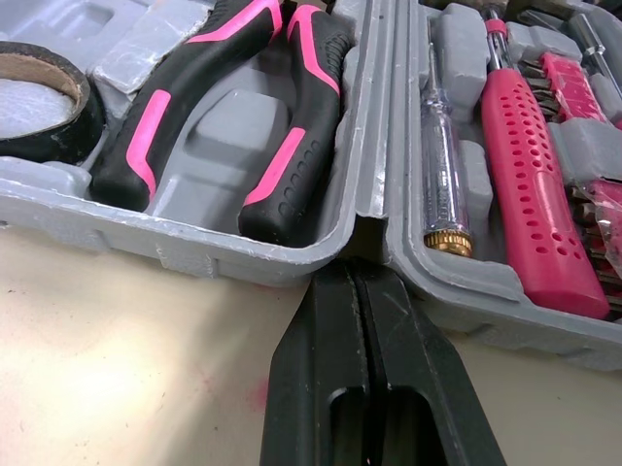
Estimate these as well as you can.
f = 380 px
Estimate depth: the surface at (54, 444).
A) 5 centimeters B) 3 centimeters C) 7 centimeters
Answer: C)
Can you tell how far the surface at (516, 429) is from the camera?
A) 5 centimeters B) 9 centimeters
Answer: B)
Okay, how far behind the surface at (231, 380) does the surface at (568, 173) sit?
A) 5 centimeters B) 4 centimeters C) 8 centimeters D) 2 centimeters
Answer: B)
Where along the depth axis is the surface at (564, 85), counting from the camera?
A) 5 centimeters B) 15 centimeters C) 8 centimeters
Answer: B)
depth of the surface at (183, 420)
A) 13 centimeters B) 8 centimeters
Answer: B)
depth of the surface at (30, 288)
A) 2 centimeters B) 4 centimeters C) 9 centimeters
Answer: C)
